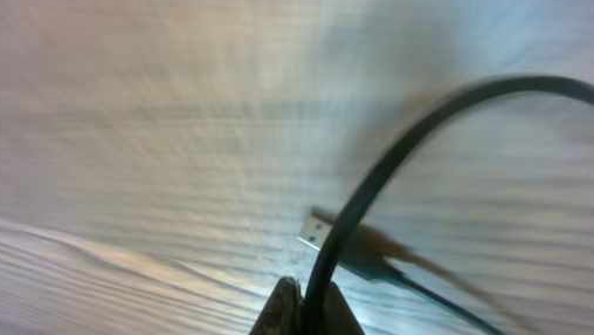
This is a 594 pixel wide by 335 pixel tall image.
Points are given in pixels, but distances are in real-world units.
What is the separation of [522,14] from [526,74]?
0.072 ft

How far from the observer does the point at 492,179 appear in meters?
0.150

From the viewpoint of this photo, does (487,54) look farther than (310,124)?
No

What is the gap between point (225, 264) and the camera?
7.76 inches

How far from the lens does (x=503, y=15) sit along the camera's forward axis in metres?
0.135

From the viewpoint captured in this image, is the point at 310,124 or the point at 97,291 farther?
the point at 97,291

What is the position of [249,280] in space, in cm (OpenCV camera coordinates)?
(-2.4, 5.7, 19.6)

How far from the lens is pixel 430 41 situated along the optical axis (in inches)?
5.68

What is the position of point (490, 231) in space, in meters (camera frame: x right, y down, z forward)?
(0.082, 0.027, 0.156)

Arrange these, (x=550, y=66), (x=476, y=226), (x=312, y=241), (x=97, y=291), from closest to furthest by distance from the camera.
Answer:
1. (x=550, y=66)
2. (x=476, y=226)
3. (x=312, y=241)
4. (x=97, y=291)

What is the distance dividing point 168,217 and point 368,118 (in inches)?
4.51

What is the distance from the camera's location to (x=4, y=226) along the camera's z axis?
236 millimetres

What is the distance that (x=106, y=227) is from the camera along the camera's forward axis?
0.213 m

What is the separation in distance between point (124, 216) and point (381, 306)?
141mm

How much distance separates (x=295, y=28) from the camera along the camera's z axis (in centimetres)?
15.8

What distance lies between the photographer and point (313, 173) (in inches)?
6.75

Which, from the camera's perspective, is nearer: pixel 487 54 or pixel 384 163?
pixel 487 54

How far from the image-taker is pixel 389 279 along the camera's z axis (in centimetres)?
17.4

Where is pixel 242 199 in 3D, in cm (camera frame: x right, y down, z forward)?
(-2.6, 1.5, 18.5)

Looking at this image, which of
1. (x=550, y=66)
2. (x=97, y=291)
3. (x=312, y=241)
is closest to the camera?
(x=550, y=66)

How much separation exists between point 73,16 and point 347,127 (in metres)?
0.144

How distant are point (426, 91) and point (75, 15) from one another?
0.169 m
